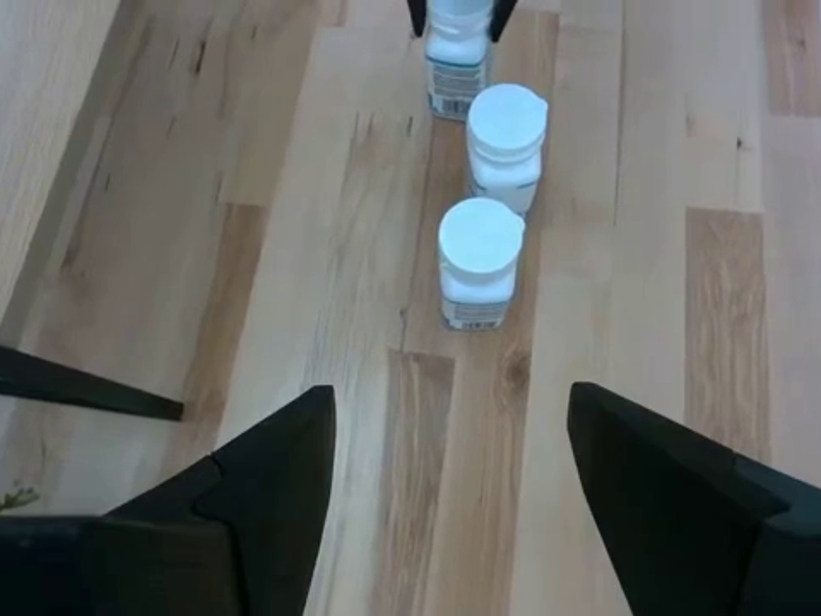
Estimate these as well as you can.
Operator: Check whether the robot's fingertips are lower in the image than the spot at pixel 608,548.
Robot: no
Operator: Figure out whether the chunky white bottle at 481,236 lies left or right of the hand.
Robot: right
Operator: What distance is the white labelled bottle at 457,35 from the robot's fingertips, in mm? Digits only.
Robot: 267
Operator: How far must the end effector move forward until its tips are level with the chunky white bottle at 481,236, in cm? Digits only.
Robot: 15.3
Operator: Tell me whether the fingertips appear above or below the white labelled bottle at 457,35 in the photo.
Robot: below
